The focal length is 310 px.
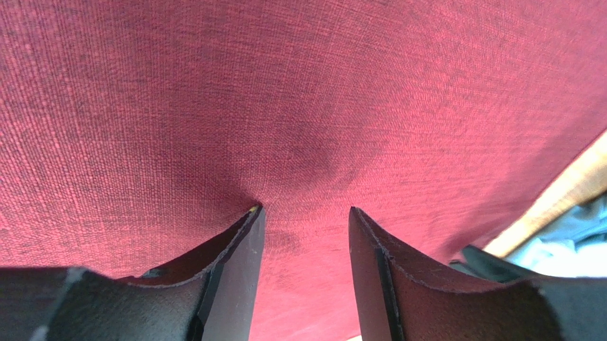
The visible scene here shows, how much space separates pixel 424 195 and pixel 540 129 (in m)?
0.101

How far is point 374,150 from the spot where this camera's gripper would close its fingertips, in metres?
0.047

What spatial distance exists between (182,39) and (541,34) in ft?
0.556

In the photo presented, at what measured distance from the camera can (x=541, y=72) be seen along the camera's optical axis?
0.174 m

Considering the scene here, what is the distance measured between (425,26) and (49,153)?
138 millimetres

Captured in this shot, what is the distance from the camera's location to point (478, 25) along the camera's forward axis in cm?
13.1

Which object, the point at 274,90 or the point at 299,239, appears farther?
the point at 299,239

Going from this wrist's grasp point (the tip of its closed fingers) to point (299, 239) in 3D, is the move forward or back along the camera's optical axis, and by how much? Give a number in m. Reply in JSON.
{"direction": "forward", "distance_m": 0.034}

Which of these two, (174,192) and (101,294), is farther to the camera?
(174,192)

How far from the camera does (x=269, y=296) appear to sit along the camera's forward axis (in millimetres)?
217

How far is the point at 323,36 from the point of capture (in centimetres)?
10.5

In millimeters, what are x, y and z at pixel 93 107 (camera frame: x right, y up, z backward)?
(-63, 19, -89)

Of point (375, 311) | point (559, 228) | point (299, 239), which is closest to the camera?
point (375, 311)

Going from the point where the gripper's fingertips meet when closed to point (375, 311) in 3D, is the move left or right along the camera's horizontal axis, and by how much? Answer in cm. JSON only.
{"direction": "right", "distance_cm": 2.1}

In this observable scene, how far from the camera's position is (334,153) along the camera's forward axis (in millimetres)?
146

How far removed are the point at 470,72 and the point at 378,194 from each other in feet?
0.270

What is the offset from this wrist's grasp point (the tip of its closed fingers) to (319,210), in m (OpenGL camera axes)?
(0.007, -0.002, -0.024)

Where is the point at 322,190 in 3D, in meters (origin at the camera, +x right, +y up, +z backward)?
(0.008, -0.009, -0.162)

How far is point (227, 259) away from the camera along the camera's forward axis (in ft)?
0.270

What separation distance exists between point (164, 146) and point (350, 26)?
0.254ft

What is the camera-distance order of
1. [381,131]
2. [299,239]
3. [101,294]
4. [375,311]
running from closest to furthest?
[101,294]
[375,311]
[381,131]
[299,239]

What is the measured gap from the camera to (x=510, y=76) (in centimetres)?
16.5

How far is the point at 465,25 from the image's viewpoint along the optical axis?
12.8cm

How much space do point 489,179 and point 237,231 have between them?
0.718 feet

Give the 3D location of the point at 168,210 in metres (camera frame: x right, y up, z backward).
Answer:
(-0.058, -0.015, -0.127)

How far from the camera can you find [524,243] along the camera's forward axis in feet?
1.436

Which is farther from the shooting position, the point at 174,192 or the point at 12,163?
the point at 174,192
